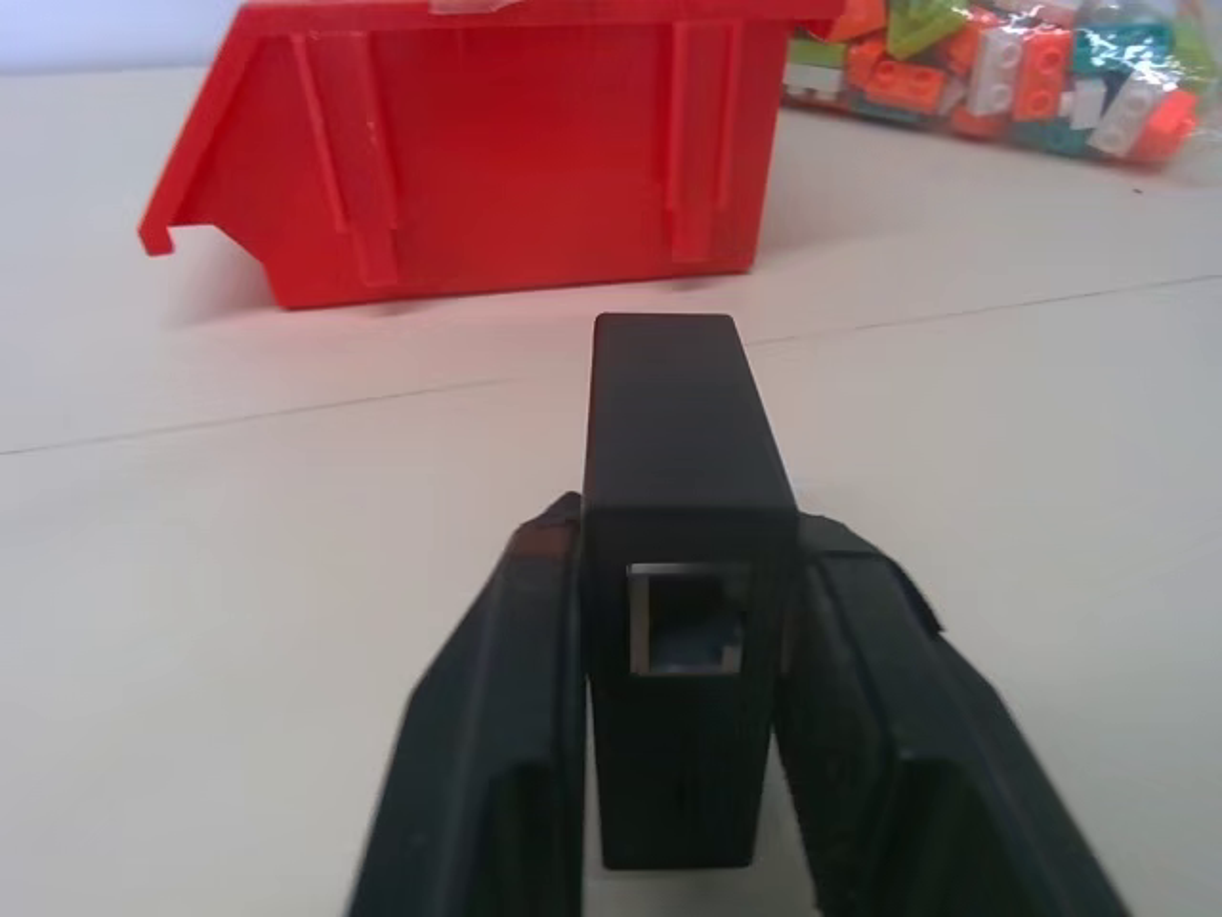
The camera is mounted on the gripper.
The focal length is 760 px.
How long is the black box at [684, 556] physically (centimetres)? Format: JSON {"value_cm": 7.1}
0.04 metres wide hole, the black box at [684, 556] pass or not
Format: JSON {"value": true}
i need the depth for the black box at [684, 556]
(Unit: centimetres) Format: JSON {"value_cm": 7.2}
